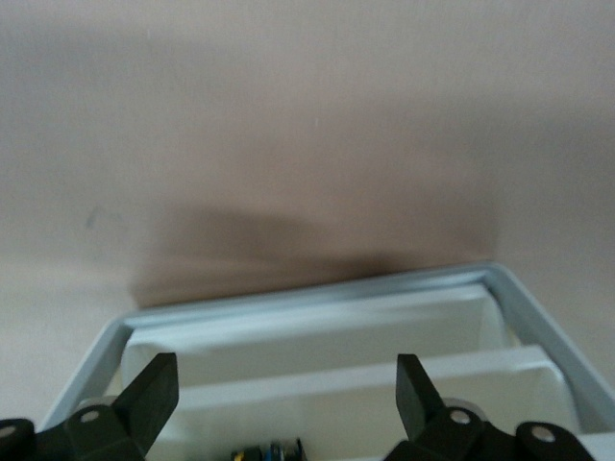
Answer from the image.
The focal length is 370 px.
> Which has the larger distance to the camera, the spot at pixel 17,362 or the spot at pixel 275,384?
The spot at pixel 17,362
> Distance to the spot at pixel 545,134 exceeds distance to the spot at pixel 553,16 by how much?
3.1 cm
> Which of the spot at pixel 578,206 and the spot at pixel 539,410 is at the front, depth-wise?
The spot at pixel 539,410
